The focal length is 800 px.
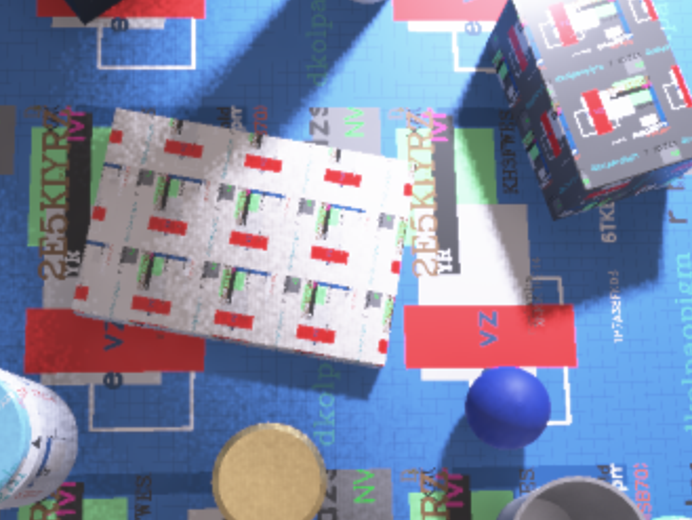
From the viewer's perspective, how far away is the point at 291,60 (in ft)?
2.119

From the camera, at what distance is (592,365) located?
604 mm

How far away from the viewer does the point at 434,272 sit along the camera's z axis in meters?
0.612

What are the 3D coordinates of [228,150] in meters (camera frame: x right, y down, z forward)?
(-0.088, -0.080, 0.603)

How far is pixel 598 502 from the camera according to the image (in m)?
0.521

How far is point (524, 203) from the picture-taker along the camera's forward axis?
0.632 m

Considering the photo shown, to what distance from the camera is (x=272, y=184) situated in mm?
599

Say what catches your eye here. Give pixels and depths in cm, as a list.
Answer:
- can (270, 481): 44.4 cm
- book (247, 238): 58.7 cm
- ball (507, 407): 53.1 cm

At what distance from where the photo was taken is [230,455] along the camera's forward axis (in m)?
0.445

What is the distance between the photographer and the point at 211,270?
0.579m
